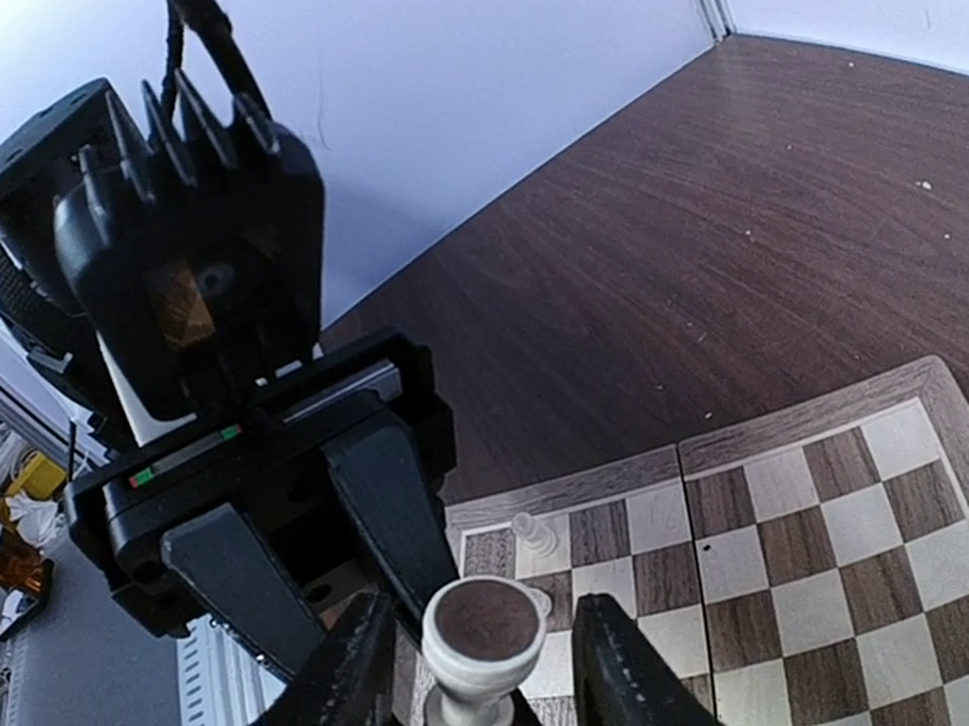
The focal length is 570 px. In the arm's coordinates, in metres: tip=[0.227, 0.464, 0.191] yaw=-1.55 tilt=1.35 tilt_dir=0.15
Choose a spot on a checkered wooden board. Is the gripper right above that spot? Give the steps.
Checkered wooden board: at (809, 576)
Where the gripper would land: (482, 623)
Offset right in the picture ≈ 0.067 m
Offset up in the picture ≈ 0.043 m
Picture right, in the arm's axes = (cos(yaw), sin(yaw)) = (cos(-1.55), sin(-1.55)) = (0.021, -1.000)
Picture up, in the arm's axes = (-sin(yaw), cos(yaw)) = (1.000, 0.021)
Move = offset right · picture right + offset up · picture up = 0.067 · (0.021, -1.000) + 0.043 · (1.000, 0.021) = (0.044, -0.066) m
Goal = tip + move = (0.227, 0.464) + (0.044, -0.066) = (0.271, 0.398) m
Length of the move = √(0.044² + (-0.066)²) = 0.079 m
Lined up (within 0.02 m)? 0.079 ≥ 0.02, so no
